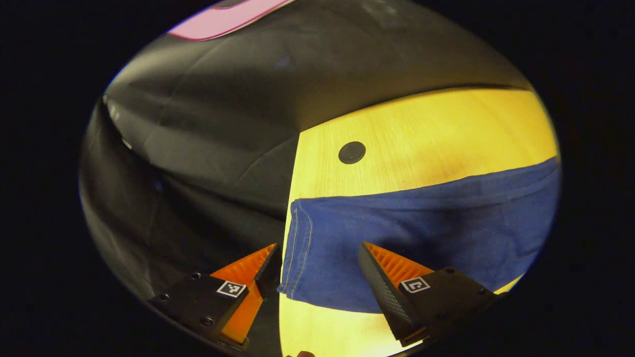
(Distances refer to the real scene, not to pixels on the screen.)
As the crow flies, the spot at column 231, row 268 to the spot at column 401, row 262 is 11.6 cm.
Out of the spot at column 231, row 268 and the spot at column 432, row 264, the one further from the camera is the spot at column 432, row 264.
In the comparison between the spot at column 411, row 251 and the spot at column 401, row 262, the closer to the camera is the spot at column 401, row 262.
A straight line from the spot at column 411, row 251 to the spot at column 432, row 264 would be 2.8 cm long.
